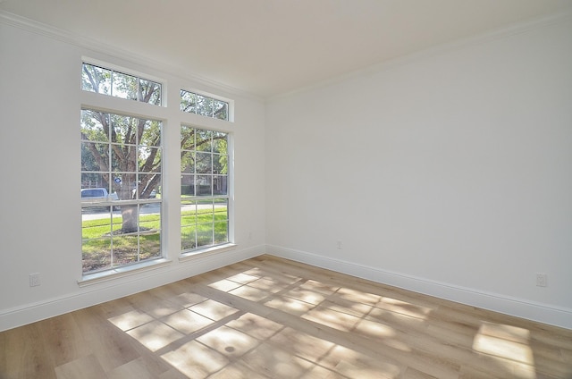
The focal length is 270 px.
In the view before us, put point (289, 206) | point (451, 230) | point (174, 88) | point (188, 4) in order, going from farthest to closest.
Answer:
point (289, 206), point (174, 88), point (451, 230), point (188, 4)

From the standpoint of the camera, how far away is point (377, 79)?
356 cm

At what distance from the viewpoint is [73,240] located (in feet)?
9.27

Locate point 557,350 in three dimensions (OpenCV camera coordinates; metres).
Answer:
(2.13, 1.27, 2.14)

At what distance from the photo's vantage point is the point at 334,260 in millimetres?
4031

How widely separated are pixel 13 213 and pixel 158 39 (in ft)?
7.03

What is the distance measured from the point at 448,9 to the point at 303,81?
204cm

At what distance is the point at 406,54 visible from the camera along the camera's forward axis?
3197mm

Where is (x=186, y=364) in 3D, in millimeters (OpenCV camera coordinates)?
(-731, 1282, 2004)

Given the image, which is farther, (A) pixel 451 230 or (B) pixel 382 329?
(A) pixel 451 230

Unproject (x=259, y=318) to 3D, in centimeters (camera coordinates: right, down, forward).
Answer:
(-26, 126, 267)

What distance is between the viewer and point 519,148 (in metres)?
2.67

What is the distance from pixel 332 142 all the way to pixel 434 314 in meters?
2.47

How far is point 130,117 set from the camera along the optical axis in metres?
3.32

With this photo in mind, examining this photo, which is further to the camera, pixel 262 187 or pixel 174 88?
pixel 262 187

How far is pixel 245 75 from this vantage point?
150 inches

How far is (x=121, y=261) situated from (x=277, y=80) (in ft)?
10.4

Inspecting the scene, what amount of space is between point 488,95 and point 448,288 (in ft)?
6.91

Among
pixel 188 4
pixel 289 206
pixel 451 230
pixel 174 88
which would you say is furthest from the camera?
pixel 289 206

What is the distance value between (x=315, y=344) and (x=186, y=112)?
3.25 m

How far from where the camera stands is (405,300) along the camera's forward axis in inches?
119

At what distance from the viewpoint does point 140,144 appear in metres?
3.42

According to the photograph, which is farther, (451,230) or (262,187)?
(262,187)
